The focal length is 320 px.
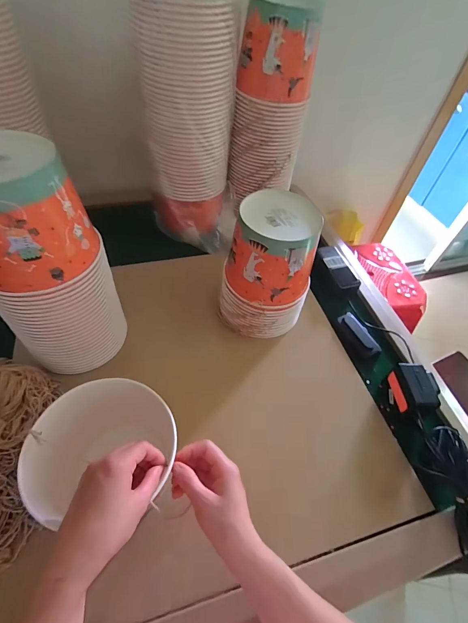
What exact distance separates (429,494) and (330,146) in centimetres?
131.3

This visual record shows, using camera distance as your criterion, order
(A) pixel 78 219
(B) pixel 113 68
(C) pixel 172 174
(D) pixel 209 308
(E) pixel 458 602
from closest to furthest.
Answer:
(A) pixel 78 219
(C) pixel 172 174
(B) pixel 113 68
(D) pixel 209 308
(E) pixel 458 602

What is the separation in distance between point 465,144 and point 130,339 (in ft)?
7.93

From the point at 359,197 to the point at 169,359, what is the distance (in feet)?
3.81

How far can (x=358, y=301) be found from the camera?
27.31 inches

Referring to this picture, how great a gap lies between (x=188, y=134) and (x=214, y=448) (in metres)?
0.51

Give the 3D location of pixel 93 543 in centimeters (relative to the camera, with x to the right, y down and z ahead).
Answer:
(-11.5, 19.1, 25.9)

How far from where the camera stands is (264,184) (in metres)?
0.71

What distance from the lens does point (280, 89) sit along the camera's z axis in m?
0.58

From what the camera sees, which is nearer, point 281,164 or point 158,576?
point 158,576

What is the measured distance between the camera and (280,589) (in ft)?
1.04

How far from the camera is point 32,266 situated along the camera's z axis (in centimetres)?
37.0

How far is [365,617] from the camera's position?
95.5 cm

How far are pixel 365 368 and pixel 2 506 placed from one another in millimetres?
595

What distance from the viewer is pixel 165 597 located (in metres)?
0.39

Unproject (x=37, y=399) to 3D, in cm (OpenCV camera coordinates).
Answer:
(-29.0, 13.0, 46.6)

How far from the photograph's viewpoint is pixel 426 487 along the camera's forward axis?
48.0 centimetres

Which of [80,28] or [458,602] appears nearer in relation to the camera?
[80,28]

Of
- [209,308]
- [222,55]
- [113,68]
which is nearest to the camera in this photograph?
[222,55]

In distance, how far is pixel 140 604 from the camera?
0.38m

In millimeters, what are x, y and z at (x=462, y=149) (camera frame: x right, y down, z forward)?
(1473, -1045, 2029)

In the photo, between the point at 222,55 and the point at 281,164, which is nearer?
the point at 222,55

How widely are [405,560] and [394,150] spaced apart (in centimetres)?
127.9
